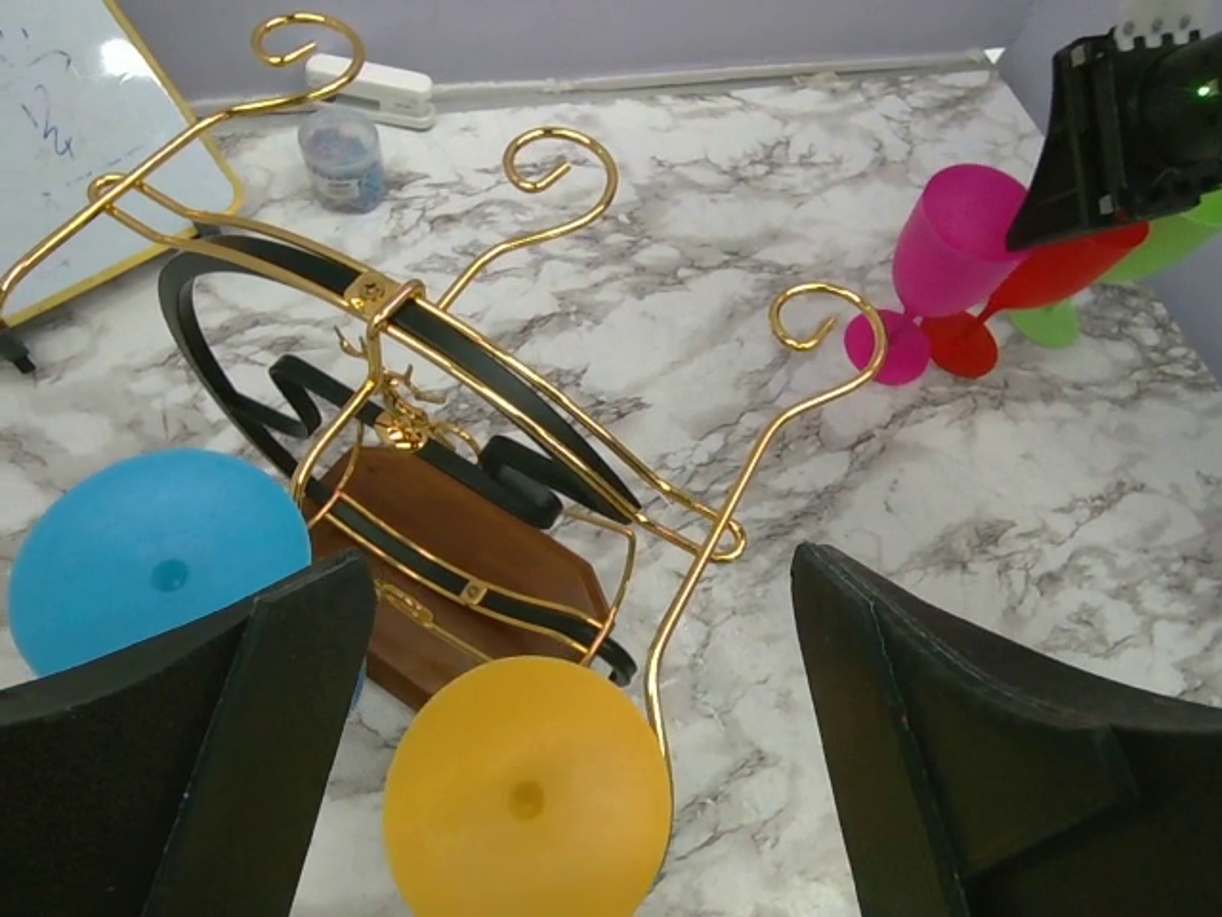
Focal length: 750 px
estimated depth of the whiteboard located at (90, 104): 50.3cm
the small jar located at (337, 138) max extent: 7.9cm
the small jar located at (337, 138) grasp width: 5.7cm
